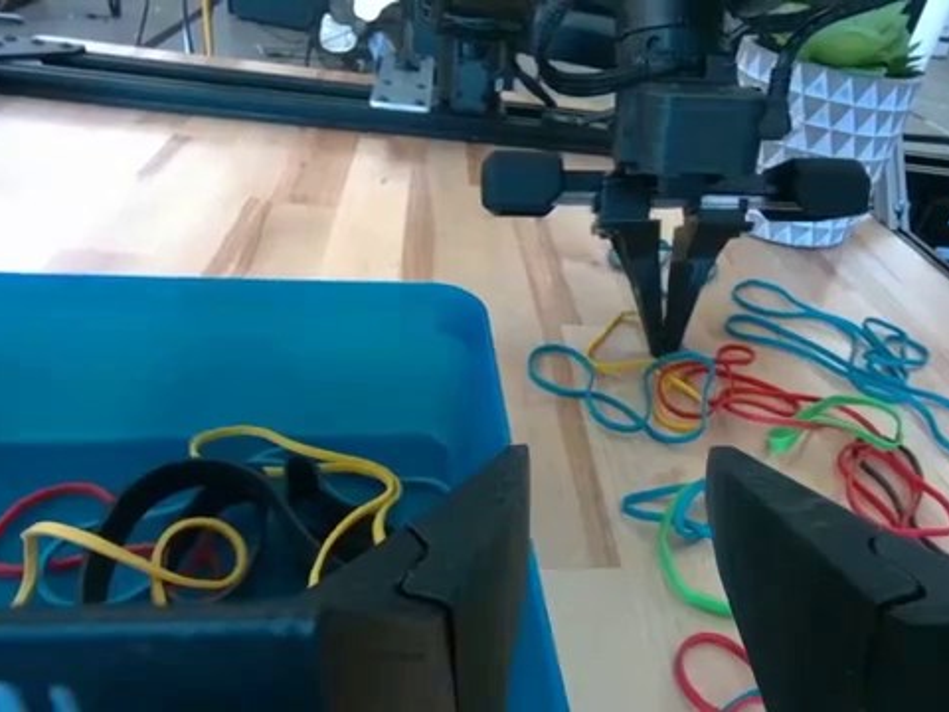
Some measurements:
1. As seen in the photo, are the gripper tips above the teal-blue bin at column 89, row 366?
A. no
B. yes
A. no
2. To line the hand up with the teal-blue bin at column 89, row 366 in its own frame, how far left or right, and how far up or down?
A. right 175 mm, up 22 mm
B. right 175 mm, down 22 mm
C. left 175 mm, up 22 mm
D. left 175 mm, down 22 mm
D. left 175 mm, down 22 mm
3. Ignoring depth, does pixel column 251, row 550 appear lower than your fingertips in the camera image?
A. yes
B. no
A. yes
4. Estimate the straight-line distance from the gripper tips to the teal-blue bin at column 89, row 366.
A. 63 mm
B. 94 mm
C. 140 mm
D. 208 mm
D. 208 mm
